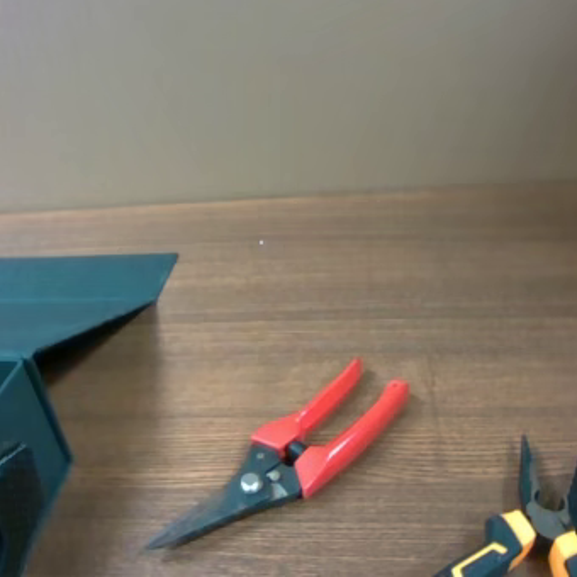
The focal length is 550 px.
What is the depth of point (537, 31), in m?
0.528
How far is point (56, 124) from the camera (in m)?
0.582
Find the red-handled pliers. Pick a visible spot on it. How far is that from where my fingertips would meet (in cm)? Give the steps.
Where the fingertips would meet: at (306, 471), depth ≈ 9.5 cm
Red-handled pliers: at (287, 467), depth ≈ 29.6 cm
Ahead = object depth - fingertip depth = 29.6 - 9.5 = 20.1 cm
Right of the fingertips ≈ -1.0 cm
Down from the fingertips ≈ 7.2 cm
Straight-line distance = sqrt(ahead^2 + right^2 + down^2) = sqrt(20.1^2 + (-1.0)^2 + 7.2^2) = 21.4 cm
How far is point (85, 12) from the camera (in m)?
0.521
